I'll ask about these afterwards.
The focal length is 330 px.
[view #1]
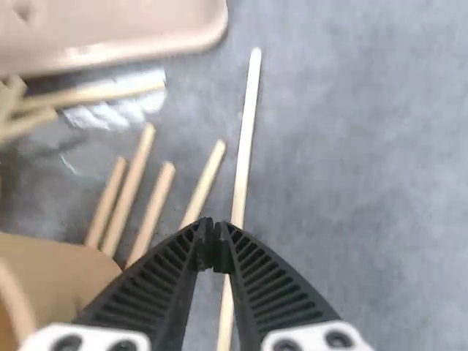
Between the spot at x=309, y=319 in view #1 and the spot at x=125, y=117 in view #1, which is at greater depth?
the spot at x=125, y=117 in view #1

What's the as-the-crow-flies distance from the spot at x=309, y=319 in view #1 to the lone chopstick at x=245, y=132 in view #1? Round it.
roughly 10 centimetres

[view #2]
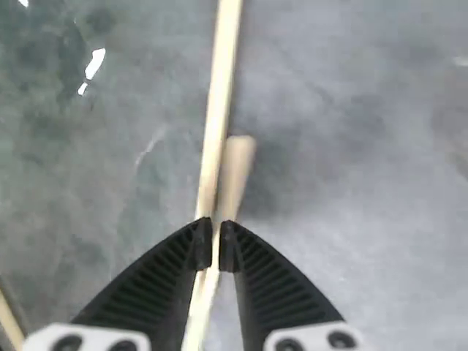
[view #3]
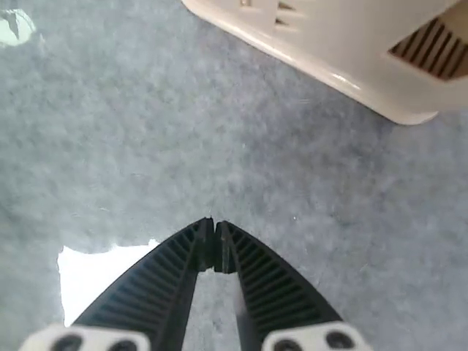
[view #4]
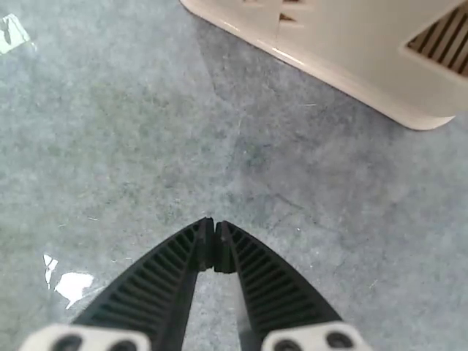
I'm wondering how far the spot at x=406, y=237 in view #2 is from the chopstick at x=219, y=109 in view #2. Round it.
roughly 9 centimetres

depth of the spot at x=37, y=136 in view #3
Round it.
roughly 17 centimetres

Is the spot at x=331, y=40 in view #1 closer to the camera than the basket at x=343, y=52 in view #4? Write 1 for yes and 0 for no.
0

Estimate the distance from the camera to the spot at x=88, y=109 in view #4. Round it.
roughly 16 centimetres

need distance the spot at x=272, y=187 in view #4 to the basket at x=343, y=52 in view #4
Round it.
roughly 7 centimetres

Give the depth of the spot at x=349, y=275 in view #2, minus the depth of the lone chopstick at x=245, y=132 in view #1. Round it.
-2 centimetres

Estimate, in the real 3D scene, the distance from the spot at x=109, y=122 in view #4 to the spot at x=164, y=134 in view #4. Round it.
roughly 3 centimetres

